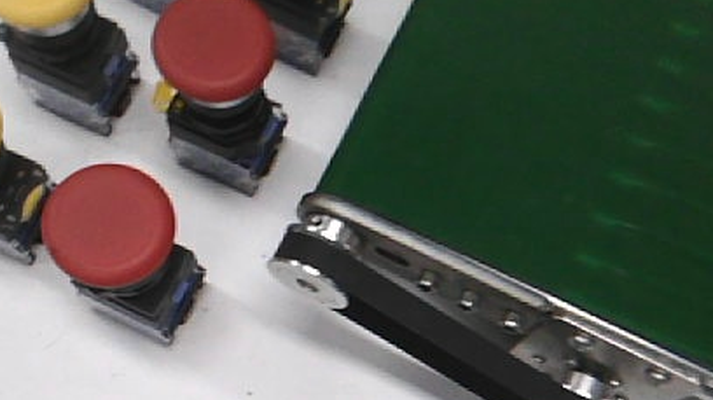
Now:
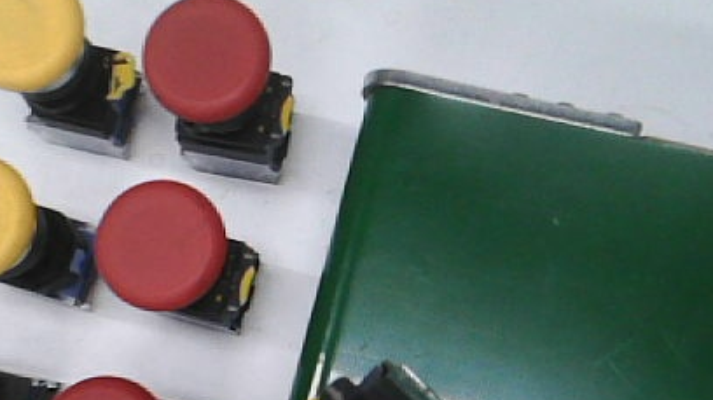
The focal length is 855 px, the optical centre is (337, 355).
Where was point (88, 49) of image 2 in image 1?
out of view
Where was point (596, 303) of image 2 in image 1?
[675, 28]
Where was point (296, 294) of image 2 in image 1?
[380, 47]
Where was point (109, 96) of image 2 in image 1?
out of view
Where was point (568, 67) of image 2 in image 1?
out of view
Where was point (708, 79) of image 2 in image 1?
out of view
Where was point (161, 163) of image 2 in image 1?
out of view
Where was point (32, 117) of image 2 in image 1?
out of view
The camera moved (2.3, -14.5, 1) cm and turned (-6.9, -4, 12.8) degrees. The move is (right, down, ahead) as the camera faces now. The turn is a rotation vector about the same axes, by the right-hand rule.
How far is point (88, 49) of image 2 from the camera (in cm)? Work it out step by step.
Same point in image 1: out of view, so can't triangulate
Depth ≈ 28.0 cm
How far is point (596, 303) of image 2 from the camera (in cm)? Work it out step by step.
Same point in image 1: (675, 28)
Lens distortion: small
Corrected for the turn = (675, 28) rotated by (6.9, 4, -12.8) degrees = (668, -189)
Shift in y = -189 - 303 = -492 px
Pixels from centre = -189 - 355 = -544 px
Depth = (focal length · move down - pixels from centre · move ahead) / shift = (855 · (-14.5) - (-544) · 1) / (-492) = (-12397.5 - (-544)) / (-492) = -11853.5 / (-492) = 24.1 cm
